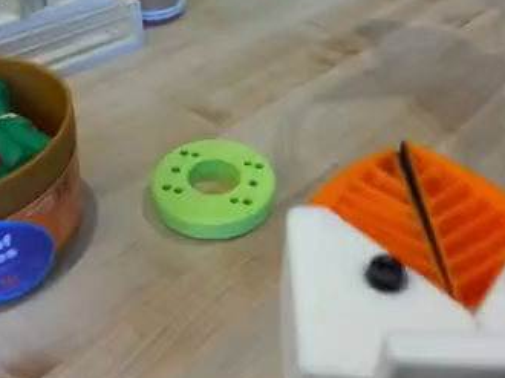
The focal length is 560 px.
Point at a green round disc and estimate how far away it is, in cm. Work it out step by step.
Pixel: (211, 189)
Edges: (150, 189), (274, 189)
Size in pixels = 274 - 150 = 124 px
Physical size ≈ 8.6 cm
Distance = focal length · physical size / size in pixels = 560 · 8.6 / 124 = 38.8 cm
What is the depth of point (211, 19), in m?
0.632
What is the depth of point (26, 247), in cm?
30.7
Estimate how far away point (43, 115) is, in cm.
37.1
